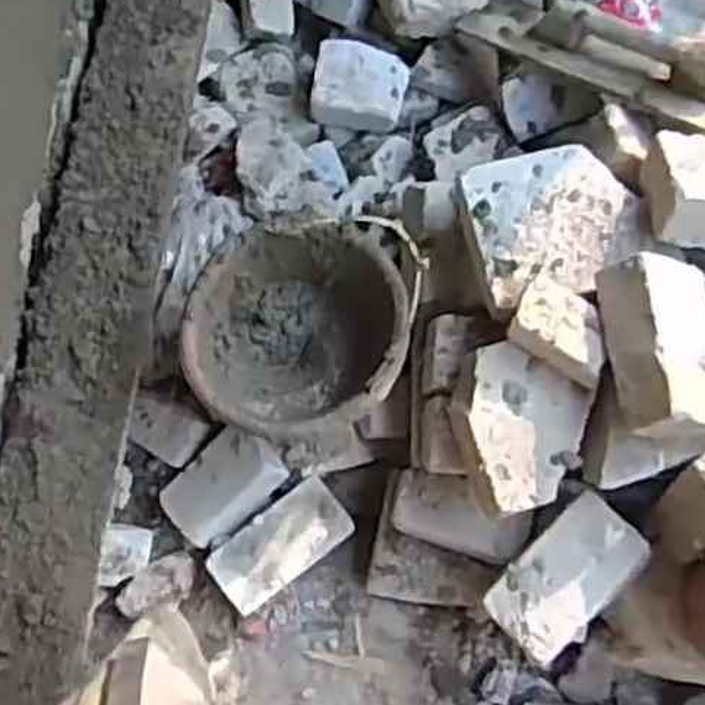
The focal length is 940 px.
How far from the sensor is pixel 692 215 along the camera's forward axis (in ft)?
3.658

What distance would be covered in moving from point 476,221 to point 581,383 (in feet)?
0.767

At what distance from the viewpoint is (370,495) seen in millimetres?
1364

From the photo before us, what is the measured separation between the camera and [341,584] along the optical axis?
1.342 meters

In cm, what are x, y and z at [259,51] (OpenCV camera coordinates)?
(-15.1, -48.7, 150.5)

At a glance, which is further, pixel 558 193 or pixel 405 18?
pixel 405 18

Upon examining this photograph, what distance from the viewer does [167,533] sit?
4.328 feet

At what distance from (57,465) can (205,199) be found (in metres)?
0.447

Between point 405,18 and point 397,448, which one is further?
point 405,18

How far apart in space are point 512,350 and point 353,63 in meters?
0.557

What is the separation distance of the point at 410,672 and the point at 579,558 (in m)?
0.314

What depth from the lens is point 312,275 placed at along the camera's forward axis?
1.284 meters

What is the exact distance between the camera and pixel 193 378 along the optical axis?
114.2cm

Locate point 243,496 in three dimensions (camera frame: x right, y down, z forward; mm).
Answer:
(-148, 193, 1269)

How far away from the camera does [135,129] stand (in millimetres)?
1356

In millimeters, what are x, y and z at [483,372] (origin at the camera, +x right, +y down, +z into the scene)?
(153, 22, 1126)

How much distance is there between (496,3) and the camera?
1461mm

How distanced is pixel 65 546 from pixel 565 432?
640 millimetres

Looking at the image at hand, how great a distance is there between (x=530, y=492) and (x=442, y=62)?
704 mm

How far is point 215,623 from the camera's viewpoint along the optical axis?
129.4 cm
